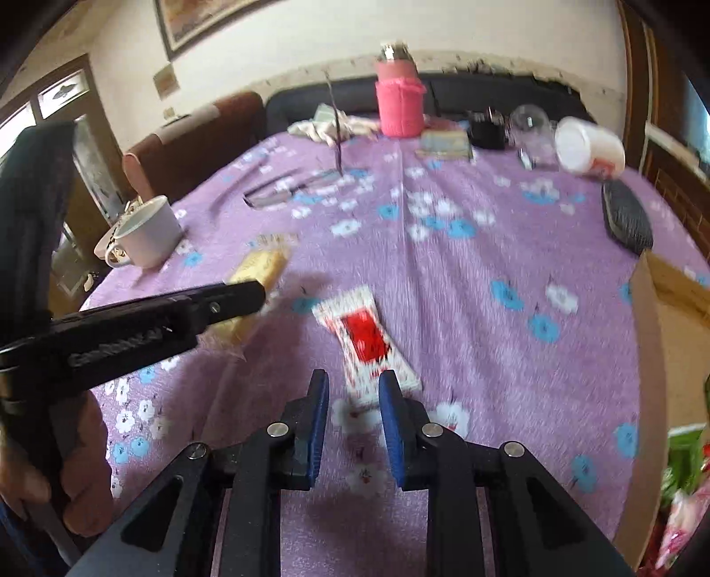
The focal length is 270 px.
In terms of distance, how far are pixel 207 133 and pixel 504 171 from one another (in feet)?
4.769

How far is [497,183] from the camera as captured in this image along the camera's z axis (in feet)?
0.855

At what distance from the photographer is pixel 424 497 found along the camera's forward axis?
0.331ft

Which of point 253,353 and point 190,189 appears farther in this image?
point 190,189

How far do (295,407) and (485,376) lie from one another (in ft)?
0.331

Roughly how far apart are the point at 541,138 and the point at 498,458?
0.459 metres

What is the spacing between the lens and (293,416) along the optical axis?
8.7 cm

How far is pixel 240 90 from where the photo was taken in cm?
133.4

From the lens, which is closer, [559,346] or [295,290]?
[559,346]

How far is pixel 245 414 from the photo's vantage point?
0.144m

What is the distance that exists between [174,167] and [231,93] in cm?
91.2

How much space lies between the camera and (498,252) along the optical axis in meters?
0.187

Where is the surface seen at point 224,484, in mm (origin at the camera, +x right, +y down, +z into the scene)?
(-39, 54, 64)

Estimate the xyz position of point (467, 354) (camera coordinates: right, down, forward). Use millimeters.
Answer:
(66, 27, 142)

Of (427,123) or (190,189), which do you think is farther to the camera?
(190,189)

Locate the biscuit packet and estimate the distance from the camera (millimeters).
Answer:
(262, 266), 168 millimeters

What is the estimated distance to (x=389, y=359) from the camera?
15.0 cm

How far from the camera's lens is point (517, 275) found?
0.170 m
